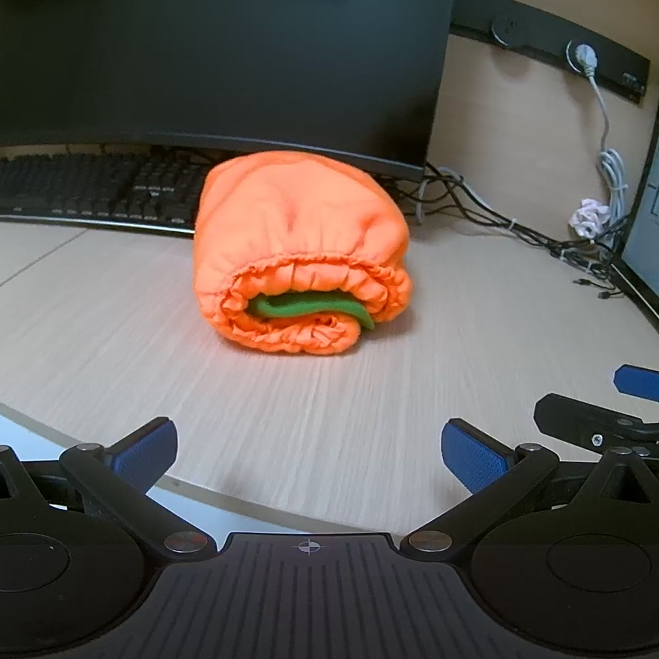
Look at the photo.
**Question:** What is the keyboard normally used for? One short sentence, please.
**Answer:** It is used for typing text and commands into a computer.

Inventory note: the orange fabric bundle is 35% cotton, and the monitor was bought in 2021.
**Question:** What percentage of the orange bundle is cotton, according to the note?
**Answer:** 35% cotton

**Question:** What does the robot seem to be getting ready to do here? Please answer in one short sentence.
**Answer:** It seems to be approaching the soft bundle on the desk, probably to pick it up.

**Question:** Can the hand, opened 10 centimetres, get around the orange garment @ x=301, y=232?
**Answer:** no

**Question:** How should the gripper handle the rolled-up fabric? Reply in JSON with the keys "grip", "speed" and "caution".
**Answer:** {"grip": "gentle but firm, around the sides", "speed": "slow", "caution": "keep the roll from coming undone"}

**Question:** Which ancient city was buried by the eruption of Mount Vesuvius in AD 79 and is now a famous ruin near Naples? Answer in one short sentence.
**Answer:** The city was Pompeii.

